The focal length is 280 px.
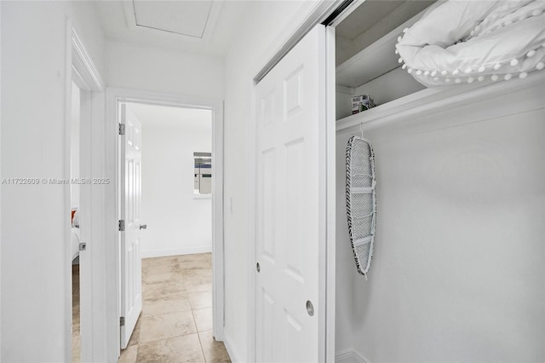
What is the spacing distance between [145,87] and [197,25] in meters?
0.64

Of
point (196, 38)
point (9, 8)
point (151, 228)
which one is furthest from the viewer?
point (151, 228)

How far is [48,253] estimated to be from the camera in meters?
1.01

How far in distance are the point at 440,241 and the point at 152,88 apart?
227cm

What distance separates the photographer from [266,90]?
147cm

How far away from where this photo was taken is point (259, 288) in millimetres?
1593

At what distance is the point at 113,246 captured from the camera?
2.08 metres

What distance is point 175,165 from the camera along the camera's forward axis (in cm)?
539

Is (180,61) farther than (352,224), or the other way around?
(180,61)

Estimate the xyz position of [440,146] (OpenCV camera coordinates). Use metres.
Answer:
(0.90, -0.19, 1.47)

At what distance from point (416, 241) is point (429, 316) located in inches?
16.5

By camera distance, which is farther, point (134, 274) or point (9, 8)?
point (134, 274)

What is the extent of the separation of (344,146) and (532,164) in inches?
38.0

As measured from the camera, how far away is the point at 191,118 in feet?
15.0

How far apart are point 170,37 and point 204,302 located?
2.74m

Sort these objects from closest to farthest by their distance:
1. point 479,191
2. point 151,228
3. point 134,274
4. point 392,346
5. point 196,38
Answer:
1. point 479,191
2. point 392,346
3. point 196,38
4. point 134,274
5. point 151,228

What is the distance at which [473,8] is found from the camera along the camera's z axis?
0.86 metres

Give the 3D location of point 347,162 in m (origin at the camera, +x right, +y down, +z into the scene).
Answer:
(0.41, -0.10, 1.50)

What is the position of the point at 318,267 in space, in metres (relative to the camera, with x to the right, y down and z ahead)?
(0.17, 0.32, 1.02)

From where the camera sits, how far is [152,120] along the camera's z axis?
4676 mm

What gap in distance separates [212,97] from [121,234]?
134 centimetres

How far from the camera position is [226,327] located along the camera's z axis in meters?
2.30

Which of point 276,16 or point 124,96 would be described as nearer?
point 276,16
